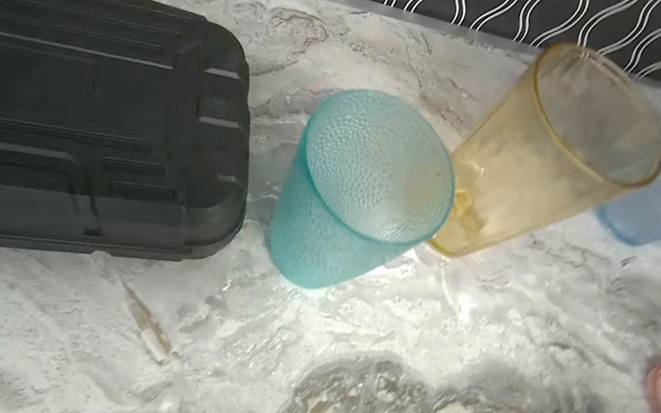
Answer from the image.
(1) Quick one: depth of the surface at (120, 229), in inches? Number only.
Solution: 8.2
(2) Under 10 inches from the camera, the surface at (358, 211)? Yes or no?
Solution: yes
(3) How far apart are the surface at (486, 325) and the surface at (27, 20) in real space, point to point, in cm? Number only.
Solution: 34.9
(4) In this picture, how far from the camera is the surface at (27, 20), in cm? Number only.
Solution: 22.4
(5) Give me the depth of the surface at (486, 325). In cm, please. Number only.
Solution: 33.0
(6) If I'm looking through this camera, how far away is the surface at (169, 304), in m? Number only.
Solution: 0.253
